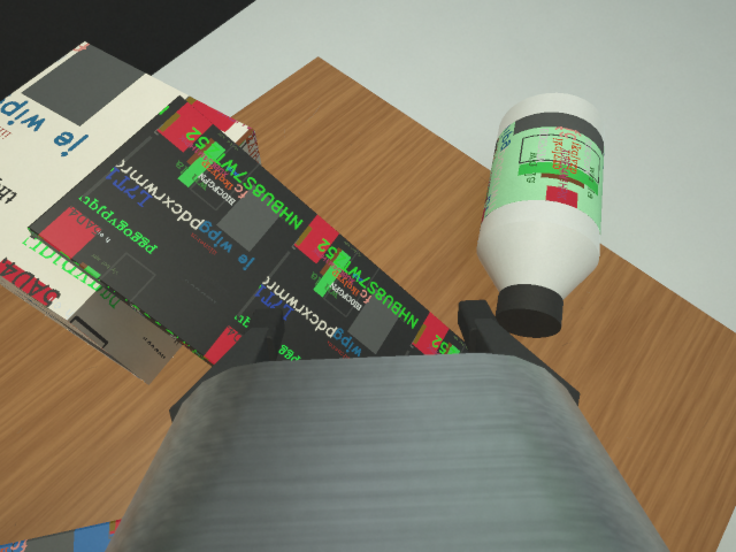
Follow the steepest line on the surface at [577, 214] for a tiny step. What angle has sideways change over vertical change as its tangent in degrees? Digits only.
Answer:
72
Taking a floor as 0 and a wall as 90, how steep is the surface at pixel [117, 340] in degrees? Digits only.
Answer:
90
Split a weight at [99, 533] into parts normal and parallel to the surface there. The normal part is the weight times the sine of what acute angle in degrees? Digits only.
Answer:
89
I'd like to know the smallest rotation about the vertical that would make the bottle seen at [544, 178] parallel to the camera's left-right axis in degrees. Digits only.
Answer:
75
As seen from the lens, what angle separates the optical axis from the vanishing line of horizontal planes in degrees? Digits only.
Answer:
62
